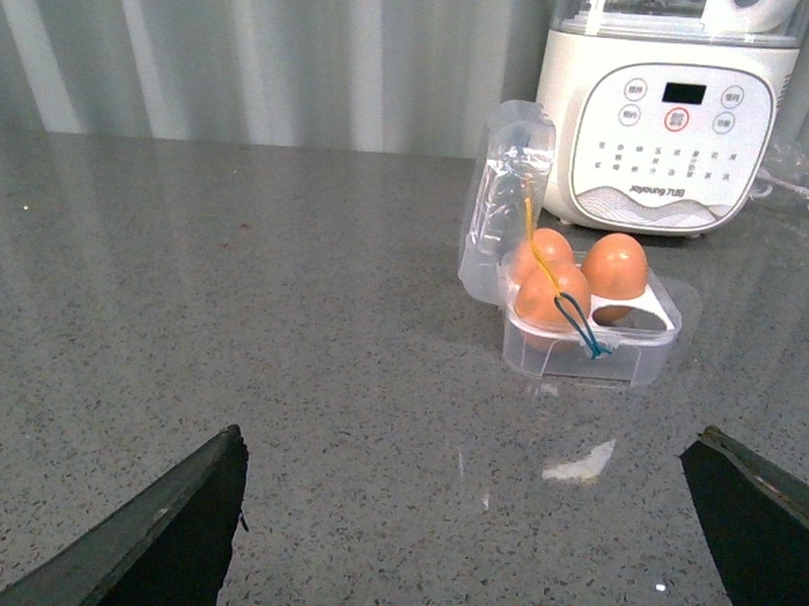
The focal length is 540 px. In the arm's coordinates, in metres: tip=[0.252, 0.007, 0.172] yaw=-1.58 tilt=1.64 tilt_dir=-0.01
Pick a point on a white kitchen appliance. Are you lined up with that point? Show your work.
White kitchen appliance: pixel (659, 91)
Spot straight below the gripper: below the image
Gap right in the image ≈ 0.185 m
Gap up in the image ≈ 0.394 m
Image right, in the arm's axes = (cos(yaw), sin(yaw)) = (cos(-1.58), sin(-1.58)) = (-0.009, -1.000)
Image up, in the arm's axes = (-sin(yaw), cos(yaw)) = (1.000, -0.009)
Move = gap right × image right + gap up × image up = 0.185 × (-0.009, -1.000) + 0.394 × (1.000, -0.009) = (0.392, -0.189) m
Target = tip + move = (0.252, 0.007) + (0.392, -0.189) = (0.644, -0.182) m
Length of the move = √(0.392² + (-0.189)²) = 0.435 m
Lined up (within 0.02 m)? 0.435 ≥ 0.02, so no
